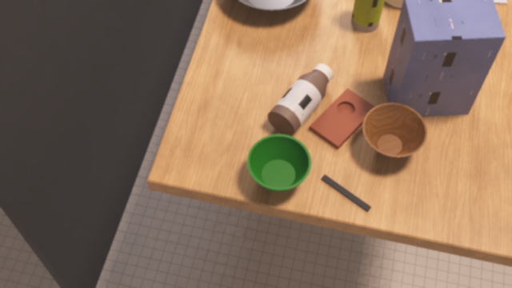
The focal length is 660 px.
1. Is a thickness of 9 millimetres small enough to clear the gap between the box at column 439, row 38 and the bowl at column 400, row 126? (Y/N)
N.
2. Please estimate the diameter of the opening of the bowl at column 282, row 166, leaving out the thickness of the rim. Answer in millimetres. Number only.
79
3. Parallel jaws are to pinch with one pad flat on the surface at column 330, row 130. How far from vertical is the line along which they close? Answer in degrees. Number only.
0
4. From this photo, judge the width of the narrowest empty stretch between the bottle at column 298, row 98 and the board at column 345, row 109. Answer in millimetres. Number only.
10
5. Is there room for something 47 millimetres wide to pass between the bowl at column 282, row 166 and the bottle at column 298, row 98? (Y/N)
N.
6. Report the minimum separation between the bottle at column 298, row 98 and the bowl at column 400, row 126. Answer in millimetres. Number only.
74
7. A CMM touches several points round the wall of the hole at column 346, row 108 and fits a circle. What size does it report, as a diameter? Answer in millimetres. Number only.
26
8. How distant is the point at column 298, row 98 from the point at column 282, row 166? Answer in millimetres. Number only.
99
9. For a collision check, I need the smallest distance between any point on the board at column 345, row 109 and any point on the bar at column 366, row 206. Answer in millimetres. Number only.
46
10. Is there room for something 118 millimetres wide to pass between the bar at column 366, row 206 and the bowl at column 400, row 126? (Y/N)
N.
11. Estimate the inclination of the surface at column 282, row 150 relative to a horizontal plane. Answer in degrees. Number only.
62
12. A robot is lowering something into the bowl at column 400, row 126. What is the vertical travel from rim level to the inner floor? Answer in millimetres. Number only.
40
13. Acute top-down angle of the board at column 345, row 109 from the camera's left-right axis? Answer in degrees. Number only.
49
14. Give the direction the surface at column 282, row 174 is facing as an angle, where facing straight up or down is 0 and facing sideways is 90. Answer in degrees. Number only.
0
